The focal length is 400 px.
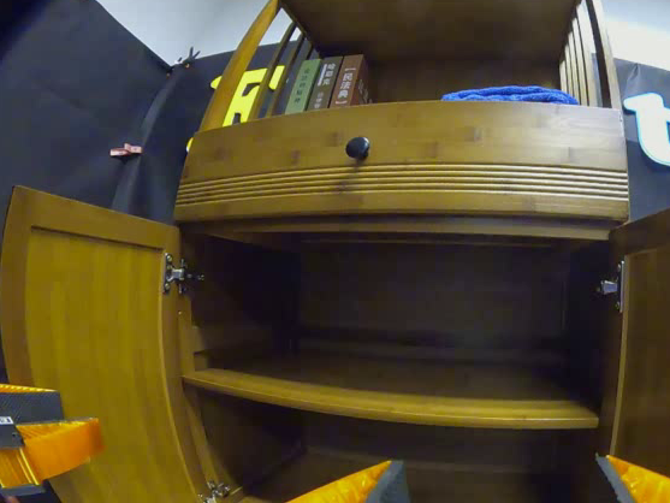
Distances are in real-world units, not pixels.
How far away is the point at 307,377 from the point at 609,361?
39.9cm

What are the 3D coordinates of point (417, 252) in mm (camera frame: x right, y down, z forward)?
(161, 1, 740)

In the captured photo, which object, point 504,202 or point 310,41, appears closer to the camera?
point 504,202

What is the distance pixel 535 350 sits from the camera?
62.7cm

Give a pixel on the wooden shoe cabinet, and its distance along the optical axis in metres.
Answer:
(404, 167), 0.387 metres

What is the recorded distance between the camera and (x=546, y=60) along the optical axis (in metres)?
0.709

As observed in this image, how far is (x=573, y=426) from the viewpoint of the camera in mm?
303

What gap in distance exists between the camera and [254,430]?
63.5 cm

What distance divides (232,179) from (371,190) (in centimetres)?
18.2

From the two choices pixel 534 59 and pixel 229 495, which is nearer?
pixel 229 495

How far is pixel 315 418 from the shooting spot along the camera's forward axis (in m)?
0.804

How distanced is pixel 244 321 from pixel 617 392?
553 mm

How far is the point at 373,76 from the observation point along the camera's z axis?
2.796ft

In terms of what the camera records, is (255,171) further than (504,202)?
Yes

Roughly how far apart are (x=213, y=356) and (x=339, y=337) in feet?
0.995

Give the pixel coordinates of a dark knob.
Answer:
(357, 145)

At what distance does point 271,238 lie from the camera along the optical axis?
1.979 ft

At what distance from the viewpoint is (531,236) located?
35.1 cm

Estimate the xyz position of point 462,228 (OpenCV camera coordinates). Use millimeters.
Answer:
(127, -28, 373)

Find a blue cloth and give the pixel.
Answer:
(507, 95)
